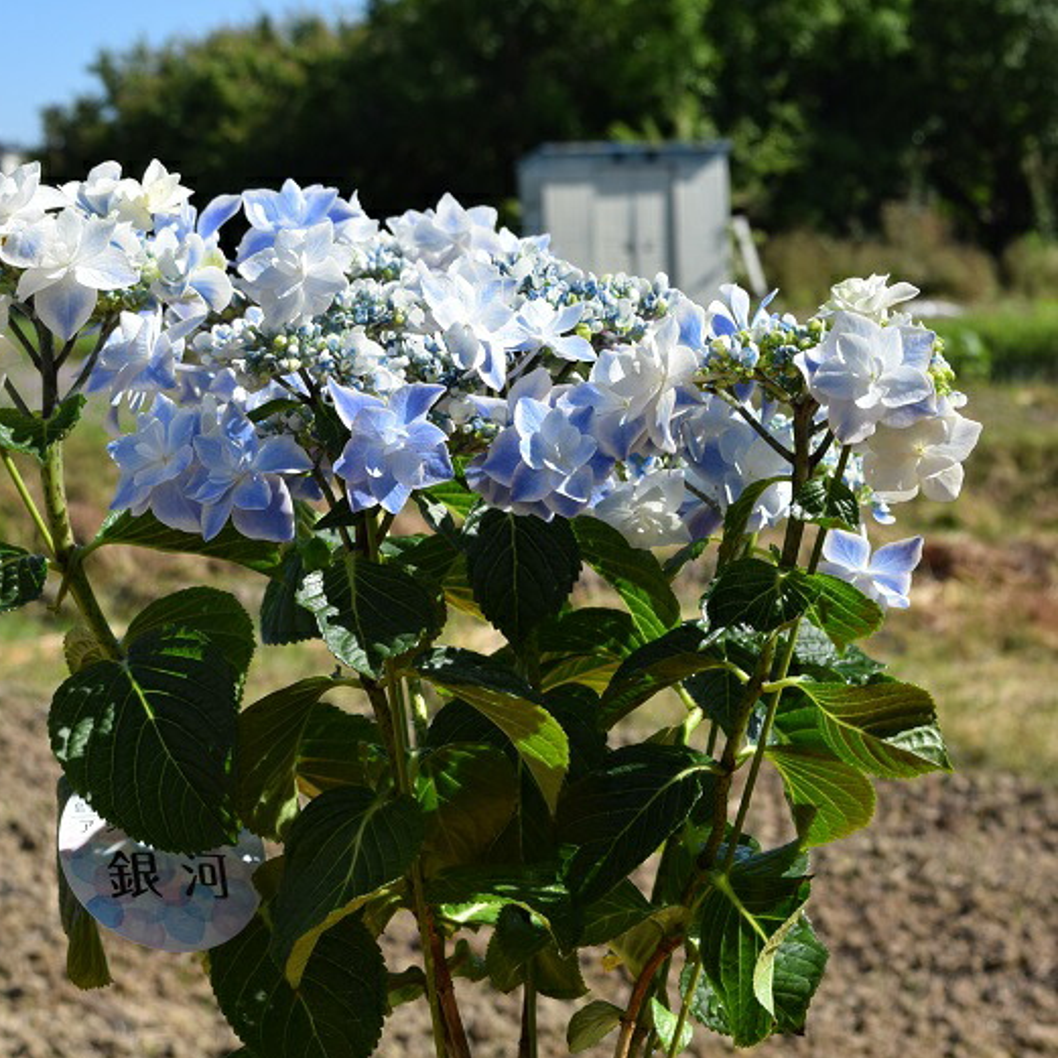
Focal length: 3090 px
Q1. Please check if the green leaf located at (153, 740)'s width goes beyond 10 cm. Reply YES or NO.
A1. NO

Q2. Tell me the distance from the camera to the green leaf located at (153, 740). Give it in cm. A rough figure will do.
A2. 105 cm

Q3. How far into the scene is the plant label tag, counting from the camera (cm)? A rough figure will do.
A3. 112 cm

